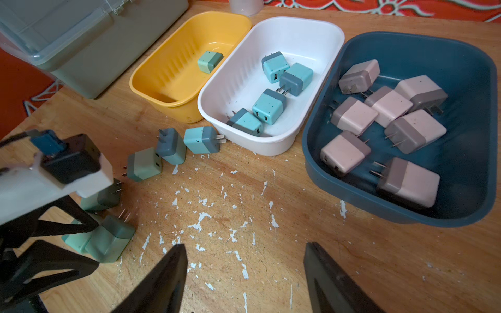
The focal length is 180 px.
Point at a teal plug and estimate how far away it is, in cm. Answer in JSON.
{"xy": [268, 106], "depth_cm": 28.5}
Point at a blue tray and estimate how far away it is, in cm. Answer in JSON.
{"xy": [413, 55], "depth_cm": 25.9}
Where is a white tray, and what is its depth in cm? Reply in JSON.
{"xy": [308, 41], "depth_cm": 33.2}
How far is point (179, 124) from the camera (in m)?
0.343
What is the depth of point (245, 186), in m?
0.260
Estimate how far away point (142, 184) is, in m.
0.295
